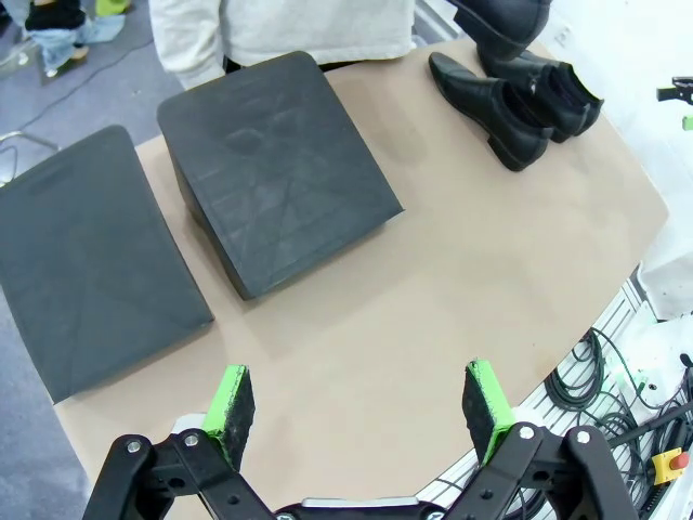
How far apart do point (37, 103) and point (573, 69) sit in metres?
2.068

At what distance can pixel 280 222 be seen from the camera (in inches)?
16.77

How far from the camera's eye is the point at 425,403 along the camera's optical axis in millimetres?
464

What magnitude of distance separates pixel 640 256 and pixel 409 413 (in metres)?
0.579

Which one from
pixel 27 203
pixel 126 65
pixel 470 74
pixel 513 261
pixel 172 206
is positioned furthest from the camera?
pixel 126 65

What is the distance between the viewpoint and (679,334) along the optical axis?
57.6cm

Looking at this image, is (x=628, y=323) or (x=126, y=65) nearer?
(x=628, y=323)

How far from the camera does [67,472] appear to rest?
38.23 inches

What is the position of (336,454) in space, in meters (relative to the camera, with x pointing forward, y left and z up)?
(0.423, 0.012, -0.223)

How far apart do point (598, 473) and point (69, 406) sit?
0.514 metres

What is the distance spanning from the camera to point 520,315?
53.0 cm

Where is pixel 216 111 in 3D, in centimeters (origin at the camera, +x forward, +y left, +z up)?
(41.2, 15.0, 17.7)

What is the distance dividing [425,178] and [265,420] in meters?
0.405

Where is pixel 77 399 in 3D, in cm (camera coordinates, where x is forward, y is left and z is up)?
(37.6, 32.7, -16.4)

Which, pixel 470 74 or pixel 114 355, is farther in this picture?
pixel 470 74

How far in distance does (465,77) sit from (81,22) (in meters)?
1.757

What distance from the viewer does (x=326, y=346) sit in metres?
0.465

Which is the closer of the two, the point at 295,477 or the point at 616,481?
the point at 616,481

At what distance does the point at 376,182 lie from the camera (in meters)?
0.470

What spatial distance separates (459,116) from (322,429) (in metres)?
0.546

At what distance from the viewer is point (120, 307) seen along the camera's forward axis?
1.172 ft

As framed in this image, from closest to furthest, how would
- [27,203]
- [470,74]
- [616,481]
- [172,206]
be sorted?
[616,481] < [27,203] < [172,206] < [470,74]

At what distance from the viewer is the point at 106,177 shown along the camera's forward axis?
1.187 ft
